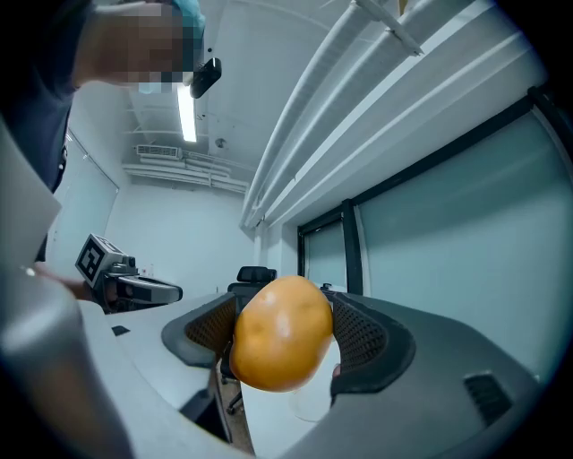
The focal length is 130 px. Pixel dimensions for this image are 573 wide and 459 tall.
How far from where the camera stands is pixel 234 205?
2.961 meters

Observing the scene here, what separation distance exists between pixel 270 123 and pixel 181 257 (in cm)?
291.1

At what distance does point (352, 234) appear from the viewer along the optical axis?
1.130m

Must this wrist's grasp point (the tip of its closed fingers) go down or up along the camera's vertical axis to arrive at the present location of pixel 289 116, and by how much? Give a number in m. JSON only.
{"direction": "up", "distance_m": 0.727}

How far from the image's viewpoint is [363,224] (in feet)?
3.701

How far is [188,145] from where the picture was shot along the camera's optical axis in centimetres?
217.7

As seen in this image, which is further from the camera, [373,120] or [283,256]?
[283,256]

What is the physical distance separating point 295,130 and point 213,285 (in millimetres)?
2763

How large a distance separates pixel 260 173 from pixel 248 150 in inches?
65.32

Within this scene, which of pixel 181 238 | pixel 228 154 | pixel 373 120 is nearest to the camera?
pixel 373 120

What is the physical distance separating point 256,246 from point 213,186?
5.179 feet

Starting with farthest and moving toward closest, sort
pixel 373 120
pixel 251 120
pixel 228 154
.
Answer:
1. pixel 228 154
2. pixel 251 120
3. pixel 373 120

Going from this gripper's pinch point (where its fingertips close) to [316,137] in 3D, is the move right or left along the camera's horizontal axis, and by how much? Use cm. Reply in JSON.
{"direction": "right", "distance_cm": 22.2}

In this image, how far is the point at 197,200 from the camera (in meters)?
2.623

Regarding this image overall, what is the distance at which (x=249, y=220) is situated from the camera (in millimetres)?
2492

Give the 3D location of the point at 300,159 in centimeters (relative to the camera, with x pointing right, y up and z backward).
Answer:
(12.1, 55.4, -103.9)

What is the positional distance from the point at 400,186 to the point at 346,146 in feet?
1.697

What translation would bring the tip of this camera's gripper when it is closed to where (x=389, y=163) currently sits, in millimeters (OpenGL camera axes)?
(699, 476, -623)

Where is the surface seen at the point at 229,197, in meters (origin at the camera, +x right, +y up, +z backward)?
(-1.299, 0.673, -2.972)

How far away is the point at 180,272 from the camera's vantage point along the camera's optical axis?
82.82 inches

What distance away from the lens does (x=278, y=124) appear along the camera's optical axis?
772mm

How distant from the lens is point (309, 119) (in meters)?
0.791

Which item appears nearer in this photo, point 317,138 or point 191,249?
point 317,138

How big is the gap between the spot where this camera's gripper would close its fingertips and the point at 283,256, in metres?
1.803

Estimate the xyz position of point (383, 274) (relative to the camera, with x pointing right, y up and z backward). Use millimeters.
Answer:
(756, -371, -880)

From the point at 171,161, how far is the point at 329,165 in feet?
9.050

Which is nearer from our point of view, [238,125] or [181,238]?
[238,125]
